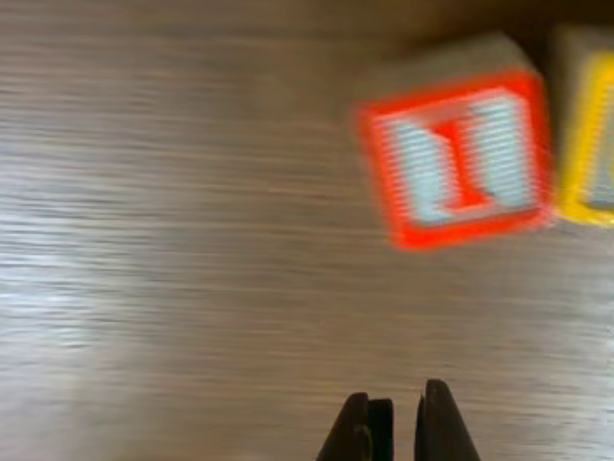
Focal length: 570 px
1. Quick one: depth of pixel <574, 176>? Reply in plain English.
Around 0.10 metres.
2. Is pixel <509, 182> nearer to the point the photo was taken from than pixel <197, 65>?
yes
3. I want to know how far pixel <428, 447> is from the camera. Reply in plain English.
Maybe 0.07 metres.
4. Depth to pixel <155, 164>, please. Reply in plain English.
0.15 metres or so.
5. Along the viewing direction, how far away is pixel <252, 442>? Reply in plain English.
Depth: 0.19 metres.
